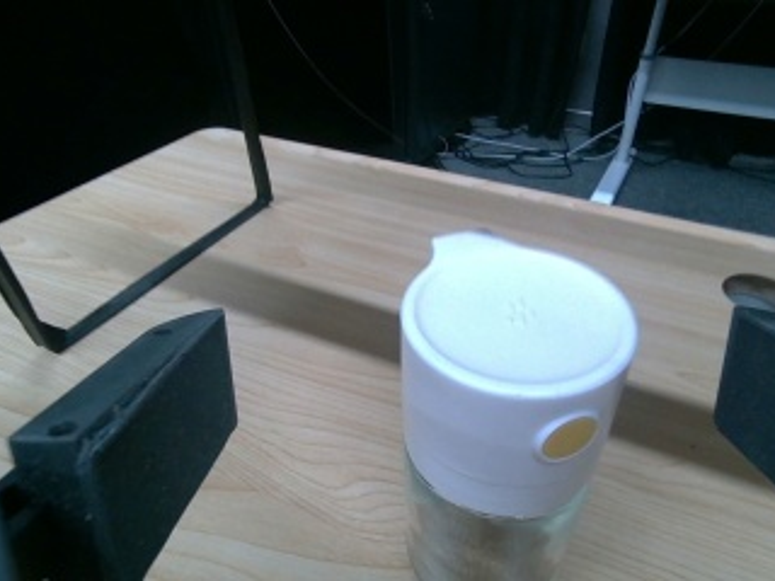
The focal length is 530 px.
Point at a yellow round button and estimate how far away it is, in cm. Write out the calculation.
Position in the image: (567, 439)
Opposite edges: (545, 454), (594, 421)
Size in pixels = sqrt((594 - 545)**2 + (454 - 421)**2) = 59 px
Physical size ~ 1.3 cm
Depth = focal length * physical size / size in pixels = 530 * 1.3 / 59 = 11.7 cm
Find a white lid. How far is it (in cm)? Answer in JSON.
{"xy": [519, 320], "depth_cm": 12.2}
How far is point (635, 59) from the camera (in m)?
1.91
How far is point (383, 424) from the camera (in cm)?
24.7
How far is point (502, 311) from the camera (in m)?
0.12
